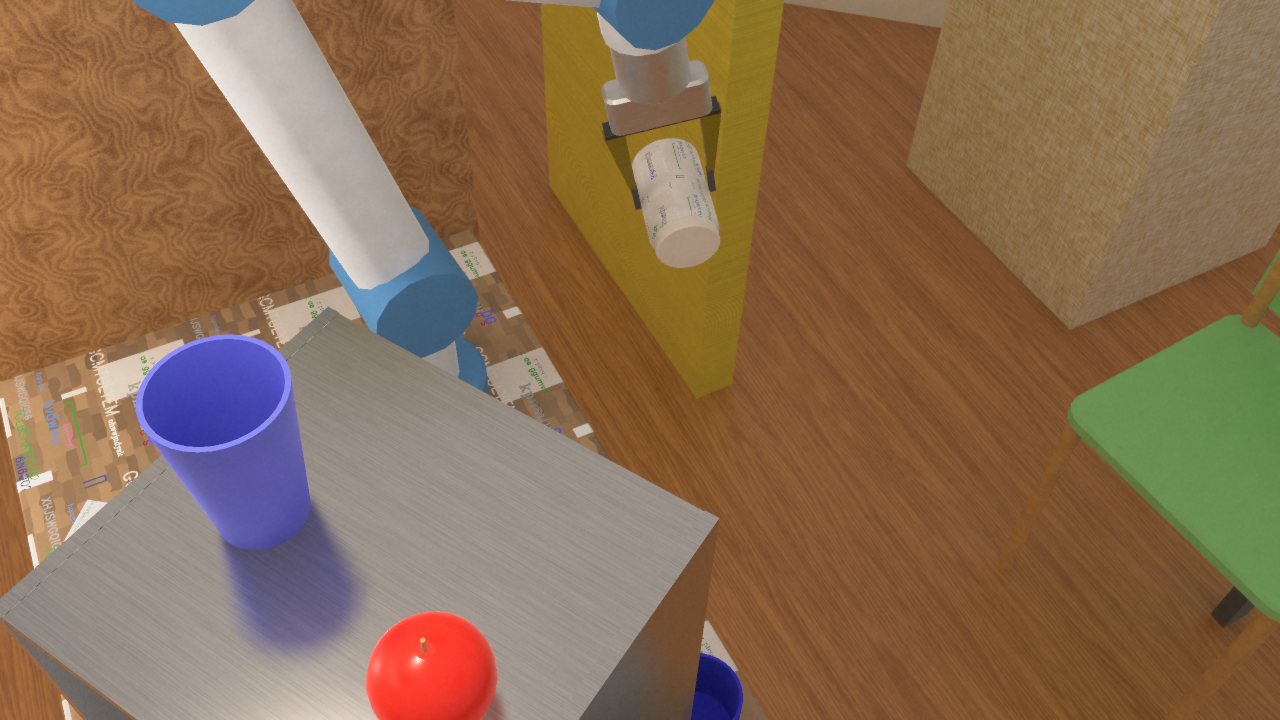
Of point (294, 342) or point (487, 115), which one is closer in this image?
point (294, 342)

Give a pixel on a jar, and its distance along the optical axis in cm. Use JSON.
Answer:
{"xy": [676, 203], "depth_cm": 121.8}

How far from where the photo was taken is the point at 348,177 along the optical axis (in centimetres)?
94.9

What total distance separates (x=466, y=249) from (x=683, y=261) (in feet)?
0.996

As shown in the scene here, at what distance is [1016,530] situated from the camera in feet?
6.688

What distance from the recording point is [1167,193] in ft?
7.463

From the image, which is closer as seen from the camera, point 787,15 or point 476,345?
point 476,345

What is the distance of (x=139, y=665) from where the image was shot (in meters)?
0.582

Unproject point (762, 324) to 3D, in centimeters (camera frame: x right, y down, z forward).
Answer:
(26.6, -7.7, 250.4)

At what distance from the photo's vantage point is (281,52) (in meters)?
0.841

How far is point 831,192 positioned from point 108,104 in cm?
195.8

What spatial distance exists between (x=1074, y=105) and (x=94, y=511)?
6.289 feet

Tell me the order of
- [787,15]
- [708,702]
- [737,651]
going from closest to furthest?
1. [708,702]
2. [737,651]
3. [787,15]

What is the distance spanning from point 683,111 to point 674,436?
48.60 inches

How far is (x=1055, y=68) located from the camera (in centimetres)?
228.1

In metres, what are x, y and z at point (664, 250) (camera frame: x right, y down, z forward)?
(0.026, -0.117, 1.228)

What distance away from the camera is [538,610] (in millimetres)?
607

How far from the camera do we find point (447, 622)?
544mm
